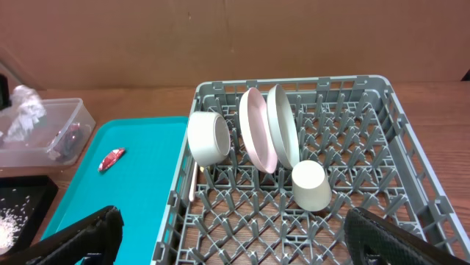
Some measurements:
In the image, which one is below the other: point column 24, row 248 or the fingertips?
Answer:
point column 24, row 248
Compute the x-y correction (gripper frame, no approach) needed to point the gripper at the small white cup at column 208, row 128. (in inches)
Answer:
left 2 and down 4
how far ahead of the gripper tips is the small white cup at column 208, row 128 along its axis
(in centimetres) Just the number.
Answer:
34
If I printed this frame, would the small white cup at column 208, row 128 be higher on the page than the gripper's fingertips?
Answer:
yes
